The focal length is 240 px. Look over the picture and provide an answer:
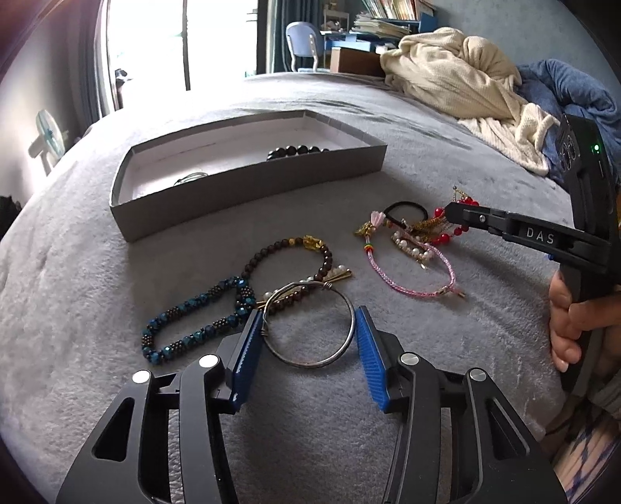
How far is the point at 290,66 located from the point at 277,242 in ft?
7.816

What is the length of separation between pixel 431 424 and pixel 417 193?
9.68 inches

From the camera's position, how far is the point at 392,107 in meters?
0.674

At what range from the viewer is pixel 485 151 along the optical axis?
0.490m

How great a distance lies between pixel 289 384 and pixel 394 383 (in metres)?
0.049

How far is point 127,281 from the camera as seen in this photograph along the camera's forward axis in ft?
0.437

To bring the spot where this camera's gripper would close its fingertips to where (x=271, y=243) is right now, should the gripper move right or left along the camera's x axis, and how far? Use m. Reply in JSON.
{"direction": "left", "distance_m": 0.028}

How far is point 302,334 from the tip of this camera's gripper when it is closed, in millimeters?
14

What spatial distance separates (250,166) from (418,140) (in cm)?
36.9

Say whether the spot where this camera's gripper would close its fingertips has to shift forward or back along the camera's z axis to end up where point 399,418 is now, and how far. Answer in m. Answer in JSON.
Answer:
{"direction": "back", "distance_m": 0.049}

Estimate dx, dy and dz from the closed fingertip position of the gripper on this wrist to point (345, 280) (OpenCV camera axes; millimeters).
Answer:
(22, -20, 20)

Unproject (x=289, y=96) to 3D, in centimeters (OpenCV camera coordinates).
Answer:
(-6.1, -46.1, 57.8)

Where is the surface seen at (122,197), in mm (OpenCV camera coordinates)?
(-186, -58, 178)

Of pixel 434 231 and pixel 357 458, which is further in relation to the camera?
pixel 434 231

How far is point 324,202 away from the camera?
213 millimetres

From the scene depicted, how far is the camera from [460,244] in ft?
0.622

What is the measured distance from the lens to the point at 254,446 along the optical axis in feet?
0.237

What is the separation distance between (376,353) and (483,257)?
172mm

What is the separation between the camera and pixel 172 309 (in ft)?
0.394

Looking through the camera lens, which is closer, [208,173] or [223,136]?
[208,173]

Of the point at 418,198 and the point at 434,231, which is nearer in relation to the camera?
the point at 434,231

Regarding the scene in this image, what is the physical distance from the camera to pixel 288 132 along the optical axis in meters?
0.352

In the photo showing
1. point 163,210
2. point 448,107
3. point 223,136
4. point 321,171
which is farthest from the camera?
point 448,107

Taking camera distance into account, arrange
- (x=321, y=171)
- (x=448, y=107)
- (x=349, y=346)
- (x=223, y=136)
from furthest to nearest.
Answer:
1. (x=448, y=107)
2. (x=223, y=136)
3. (x=321, y=171)
4. (x=349, y=346)

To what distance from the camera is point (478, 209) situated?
0.154 meters

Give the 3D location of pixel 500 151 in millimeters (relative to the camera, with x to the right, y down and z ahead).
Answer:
(630, -347, 547)

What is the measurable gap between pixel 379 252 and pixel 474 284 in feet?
0.276
